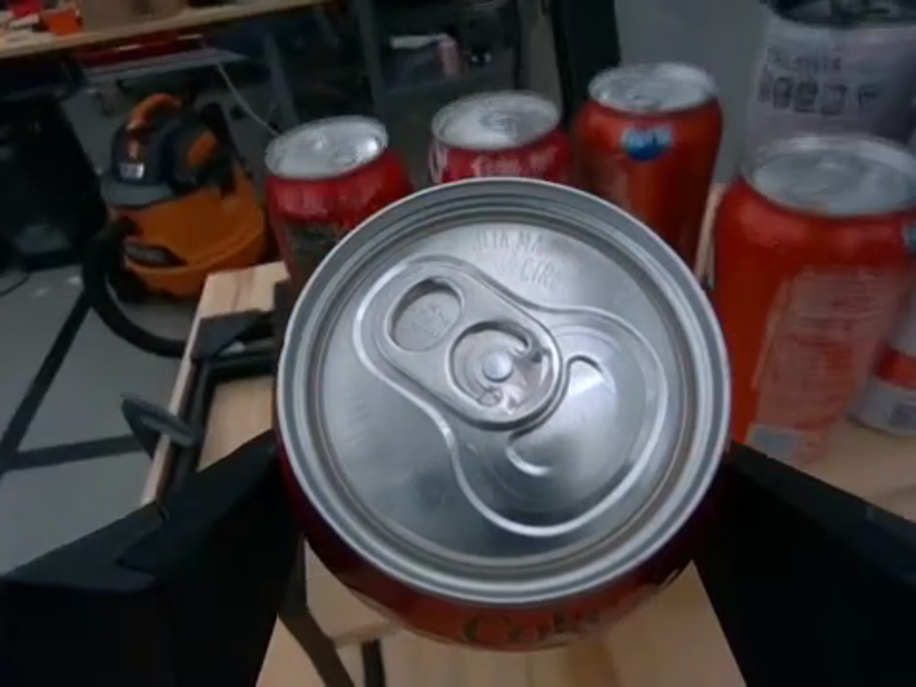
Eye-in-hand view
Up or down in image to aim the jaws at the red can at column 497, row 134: up
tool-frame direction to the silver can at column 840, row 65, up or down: up
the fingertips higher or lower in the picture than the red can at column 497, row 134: lower
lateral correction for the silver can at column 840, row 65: right by 13 centimeters
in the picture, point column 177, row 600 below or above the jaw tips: below
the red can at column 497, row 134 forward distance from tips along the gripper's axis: 17 centimeters
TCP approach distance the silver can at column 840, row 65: 14 centimeters
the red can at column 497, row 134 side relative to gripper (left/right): right
